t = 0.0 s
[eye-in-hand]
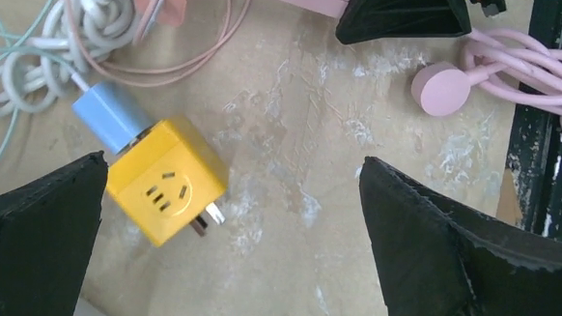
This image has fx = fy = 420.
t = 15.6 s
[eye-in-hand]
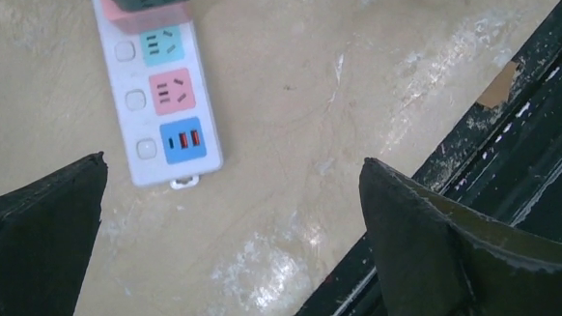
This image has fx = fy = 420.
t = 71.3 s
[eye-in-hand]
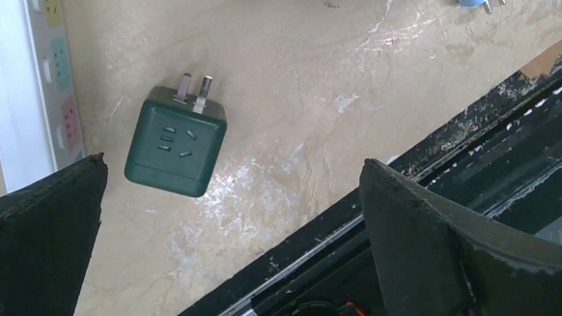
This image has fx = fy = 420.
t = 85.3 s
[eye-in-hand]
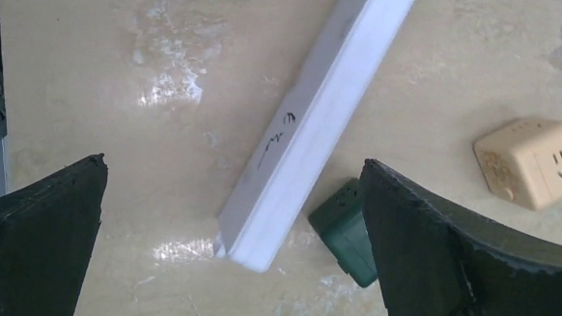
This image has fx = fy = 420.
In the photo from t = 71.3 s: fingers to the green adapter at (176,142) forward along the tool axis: 3.0 inches
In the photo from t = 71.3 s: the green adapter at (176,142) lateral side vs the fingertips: Left
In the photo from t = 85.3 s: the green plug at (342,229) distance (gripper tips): 7.5 inches
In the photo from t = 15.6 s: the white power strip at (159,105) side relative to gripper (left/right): Left
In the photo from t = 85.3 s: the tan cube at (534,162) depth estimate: 12.6 inches
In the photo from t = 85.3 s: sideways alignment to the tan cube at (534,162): Right 8.9 inches
